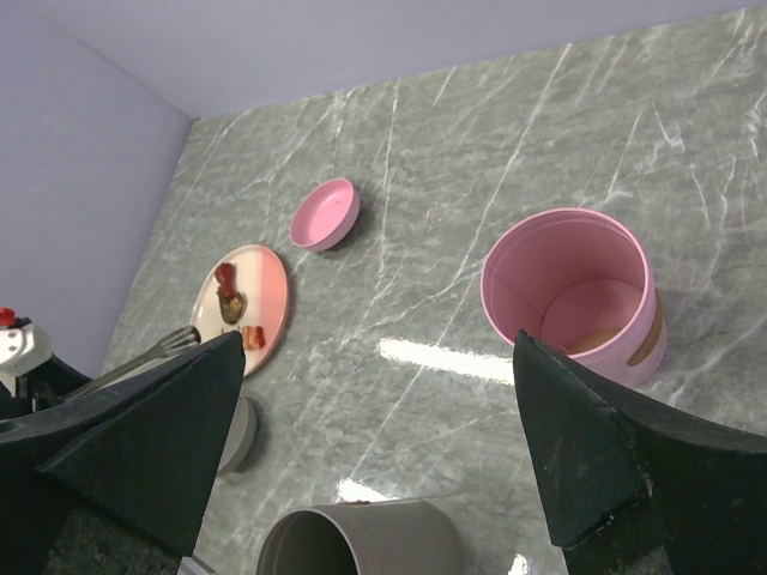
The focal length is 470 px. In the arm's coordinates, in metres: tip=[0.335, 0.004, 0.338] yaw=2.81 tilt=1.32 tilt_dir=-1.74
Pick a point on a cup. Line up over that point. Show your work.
Cup: pixel (403, 538)
Spot straight below the gripper: (594, 431)
Offset right in the picture ~ -0.139 m
Offset up in the picture ~ -0.082 m
Picture right, in the arm's axes = (cos(yaw), sin(yaw)) = (cos(2.81), sin(2.81)) = (-0.946, 0.326)
Picture up, in the arm's axes = (-sin(yaw), cos(yaw)) = (-0.326, -0.946)
Move = offset right * picture right + offset up * picture up = -0.139 * (-0.946, 0.326) + (-0.082) * (-0.326, -0.946) = (0.158, 0.032) m
New position = tip + move = (0.335, 0.004) + (0.158, 0.032) = (0.493, 0.036) m
Length of the move = sqrt(0.158**2 + 0.032**2) = 0.161 m
Lined up already (within 0.02 m)? 0.161 >= 0.02, so no
